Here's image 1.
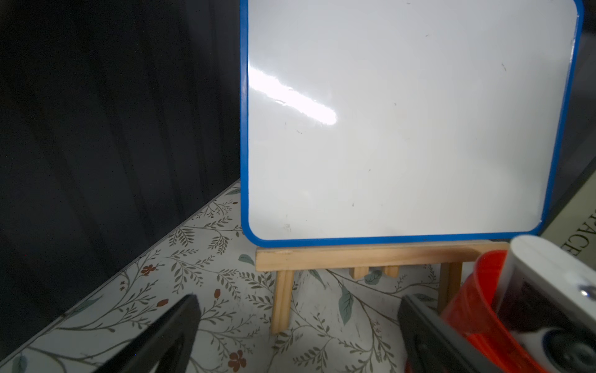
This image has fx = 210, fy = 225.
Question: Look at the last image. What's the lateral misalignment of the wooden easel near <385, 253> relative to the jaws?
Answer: 2.8 in right

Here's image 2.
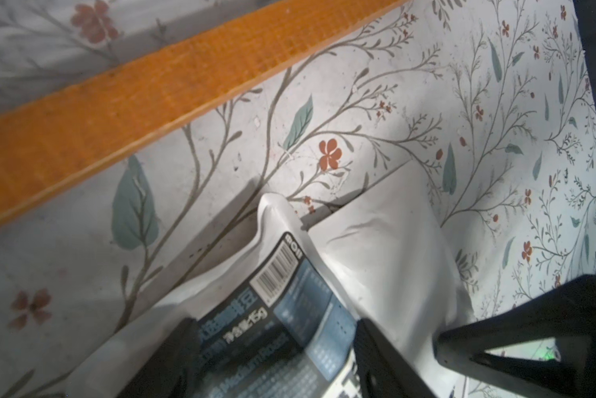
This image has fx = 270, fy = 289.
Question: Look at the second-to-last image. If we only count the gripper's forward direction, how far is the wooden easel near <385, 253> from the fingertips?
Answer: 2.6 in

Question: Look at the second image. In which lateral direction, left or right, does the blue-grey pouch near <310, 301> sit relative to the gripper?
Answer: Right

